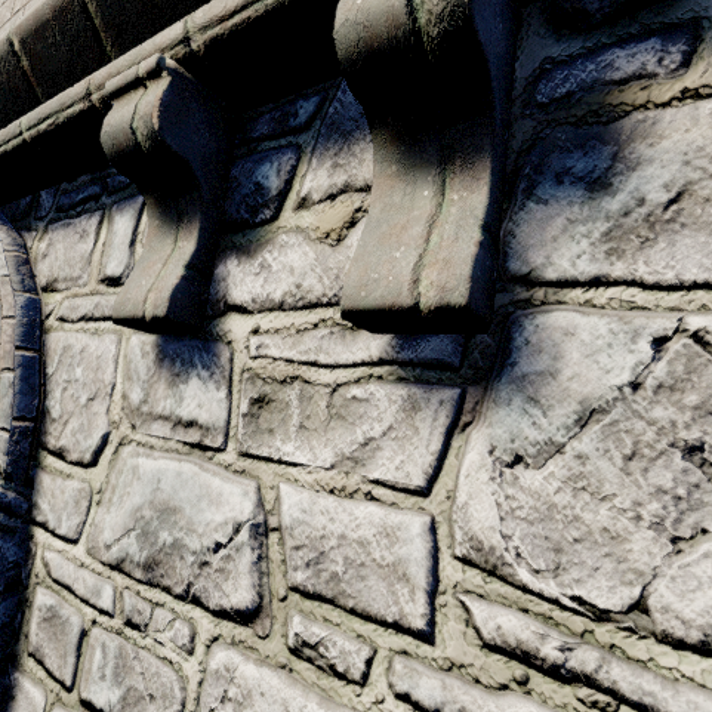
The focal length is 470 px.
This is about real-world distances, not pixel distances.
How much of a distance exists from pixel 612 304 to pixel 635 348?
0.33 ft

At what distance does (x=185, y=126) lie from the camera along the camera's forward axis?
5.08 feet

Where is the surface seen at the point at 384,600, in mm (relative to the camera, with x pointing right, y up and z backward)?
(63, -569, -1108)

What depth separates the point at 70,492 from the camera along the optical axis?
1889 millimetres

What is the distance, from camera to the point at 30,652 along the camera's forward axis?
5.99 ft

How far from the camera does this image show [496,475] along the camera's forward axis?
1030 millimetres

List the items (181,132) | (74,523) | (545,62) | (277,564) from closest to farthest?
(545,62) → (277,564) → (181,132) → (74,523)

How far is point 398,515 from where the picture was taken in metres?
1.13

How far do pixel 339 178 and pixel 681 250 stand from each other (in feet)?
2.94

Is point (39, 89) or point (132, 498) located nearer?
point (132, 498)

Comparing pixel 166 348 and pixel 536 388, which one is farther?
pixel 166 348

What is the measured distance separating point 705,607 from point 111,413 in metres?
1.87

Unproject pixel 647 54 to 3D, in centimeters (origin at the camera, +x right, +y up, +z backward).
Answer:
(61, 64, -104)

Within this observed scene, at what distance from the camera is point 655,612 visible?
0.85m

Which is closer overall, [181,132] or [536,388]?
[536,388]

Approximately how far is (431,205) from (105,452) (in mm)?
1531

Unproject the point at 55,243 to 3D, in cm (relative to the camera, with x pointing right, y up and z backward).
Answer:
(-157, 59, -240)

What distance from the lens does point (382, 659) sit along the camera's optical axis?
108cm

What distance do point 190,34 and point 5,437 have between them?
181 cm

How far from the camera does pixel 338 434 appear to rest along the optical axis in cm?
126

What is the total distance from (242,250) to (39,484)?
1.44 meters

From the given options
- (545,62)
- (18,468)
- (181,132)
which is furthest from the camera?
(18,468)

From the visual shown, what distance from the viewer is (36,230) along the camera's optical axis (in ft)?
8.40
